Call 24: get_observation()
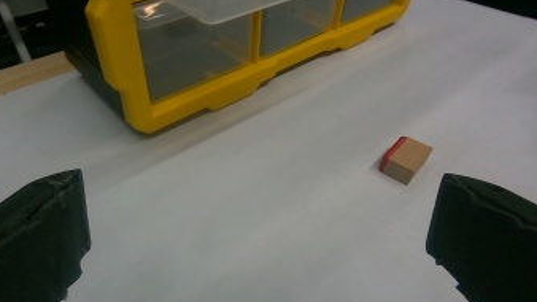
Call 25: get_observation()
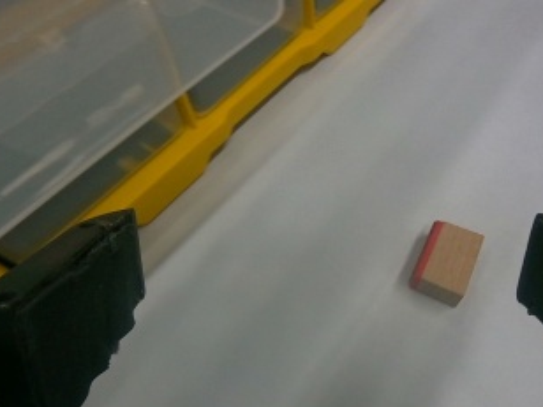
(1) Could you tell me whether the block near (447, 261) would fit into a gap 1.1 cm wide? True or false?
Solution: False.
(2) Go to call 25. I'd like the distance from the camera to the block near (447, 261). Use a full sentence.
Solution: The block near (447, 261) sits 18 cm from the camera.
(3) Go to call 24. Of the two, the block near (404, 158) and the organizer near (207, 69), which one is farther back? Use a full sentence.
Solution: Of the block near (404, 158) and the organizer near (207, 69), the camera is farther from the organizer.
